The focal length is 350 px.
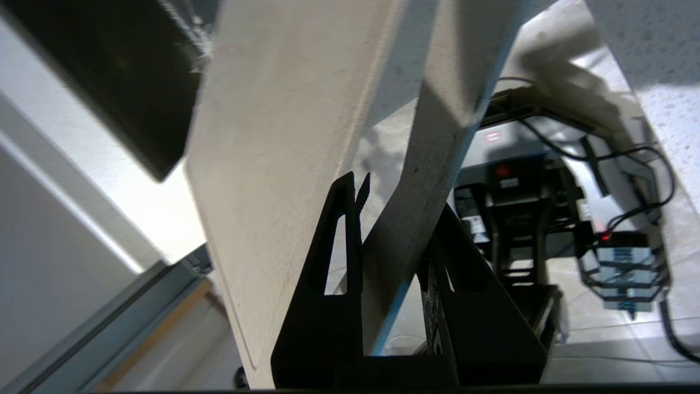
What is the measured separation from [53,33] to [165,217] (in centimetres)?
29.5

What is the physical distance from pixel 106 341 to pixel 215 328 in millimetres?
2221

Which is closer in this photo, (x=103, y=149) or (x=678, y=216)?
(x=103, y=149)

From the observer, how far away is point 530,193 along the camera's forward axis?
919 millimetres

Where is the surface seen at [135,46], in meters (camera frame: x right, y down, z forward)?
(-0.349, -0.248, 0.563)

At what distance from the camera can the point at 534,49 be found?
909 mm

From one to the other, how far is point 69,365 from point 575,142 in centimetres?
103.3

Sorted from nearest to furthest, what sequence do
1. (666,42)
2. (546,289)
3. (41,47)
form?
1. (666,42)
2. (41,47)
3. (546,289)

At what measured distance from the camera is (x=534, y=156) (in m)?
0.839

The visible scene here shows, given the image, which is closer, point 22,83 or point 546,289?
point 22,83

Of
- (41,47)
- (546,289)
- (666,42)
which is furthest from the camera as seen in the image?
(546,289)

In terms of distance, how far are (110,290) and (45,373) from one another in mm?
133

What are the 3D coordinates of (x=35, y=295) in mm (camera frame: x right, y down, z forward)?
(-466, 141, 515)

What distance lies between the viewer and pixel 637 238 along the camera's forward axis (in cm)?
80.4

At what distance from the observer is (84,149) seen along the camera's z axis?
523 millimetres

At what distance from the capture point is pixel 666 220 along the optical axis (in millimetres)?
855

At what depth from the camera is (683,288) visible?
933mm

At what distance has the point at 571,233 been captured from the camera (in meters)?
1.024

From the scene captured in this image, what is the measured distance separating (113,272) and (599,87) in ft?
3.680

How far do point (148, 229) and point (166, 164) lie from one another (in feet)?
0.414

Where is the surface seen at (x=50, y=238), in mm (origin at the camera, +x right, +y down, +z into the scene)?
(-474, 61, 548)

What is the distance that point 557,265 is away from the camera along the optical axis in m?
1.130

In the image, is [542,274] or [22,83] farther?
[542,274]
